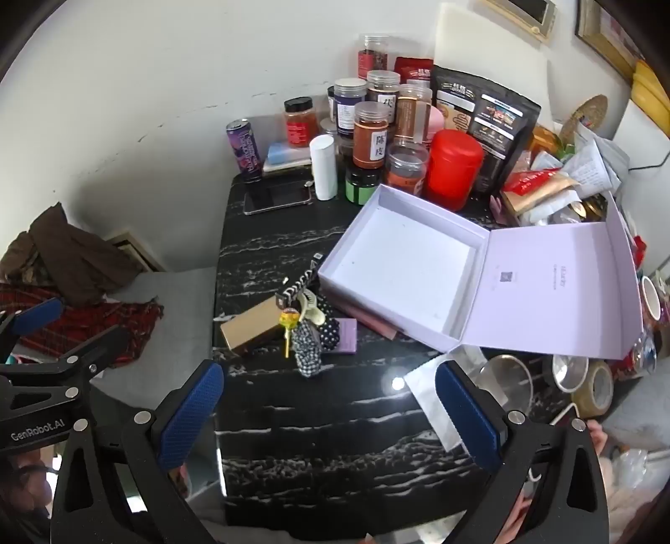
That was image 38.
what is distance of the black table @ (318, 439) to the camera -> Looks like 308 mm.
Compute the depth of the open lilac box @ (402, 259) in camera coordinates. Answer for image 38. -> Somewhere near 429 mm.
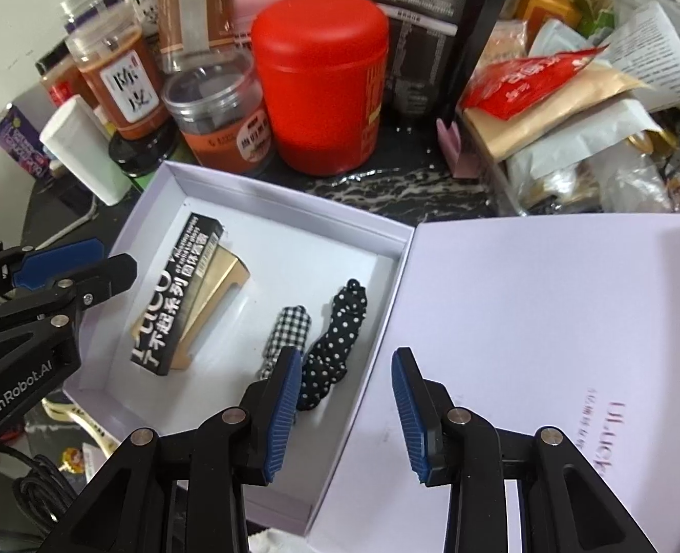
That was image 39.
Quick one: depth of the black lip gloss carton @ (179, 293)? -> Its depth is about 193 mm.
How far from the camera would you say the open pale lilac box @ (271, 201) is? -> Close to 242 mm.
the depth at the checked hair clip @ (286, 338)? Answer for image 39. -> Its depth is about 219 mm.
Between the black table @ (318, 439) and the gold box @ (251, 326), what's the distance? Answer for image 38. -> approx 185 mm
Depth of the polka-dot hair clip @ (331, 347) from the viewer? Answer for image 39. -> Somewhere near 216 mm.
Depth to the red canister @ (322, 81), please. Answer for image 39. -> About 182 mm from the camera.
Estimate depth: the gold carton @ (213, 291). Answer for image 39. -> Maybe 215 mm.
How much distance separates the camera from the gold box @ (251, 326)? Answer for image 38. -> Depth: 350 mm.
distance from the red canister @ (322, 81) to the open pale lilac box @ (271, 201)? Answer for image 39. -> About 102 mm, straight-line.
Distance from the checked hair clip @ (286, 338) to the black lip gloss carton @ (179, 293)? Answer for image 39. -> Around 81 mm, point to point.
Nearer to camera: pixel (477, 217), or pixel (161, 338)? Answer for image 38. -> Pixel (477, 217).
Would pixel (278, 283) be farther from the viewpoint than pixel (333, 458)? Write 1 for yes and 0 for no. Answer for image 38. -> 1
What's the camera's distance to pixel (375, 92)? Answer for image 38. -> Approximately 348 mm.
